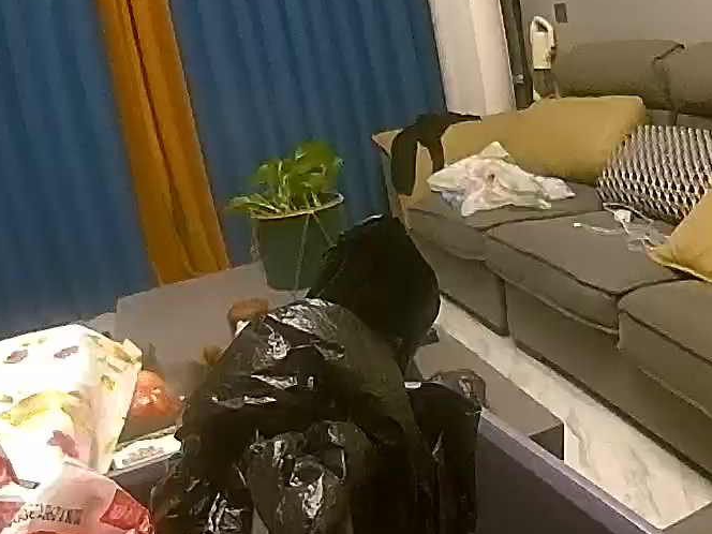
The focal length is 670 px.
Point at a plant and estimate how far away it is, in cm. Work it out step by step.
Location: (293, 183)
Endpoints: (241, 211), (341, 161)
Size in pixels = √((341 − 241)² + (211 − 161)²) = 112 px
True size ≈ 22.9 cm
Depth = focal length × true size / size in pixels = 670 × 22.9 / 112 = 137.0 cm
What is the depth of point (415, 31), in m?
3.01
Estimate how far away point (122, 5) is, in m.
2.70
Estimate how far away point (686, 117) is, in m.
1.86
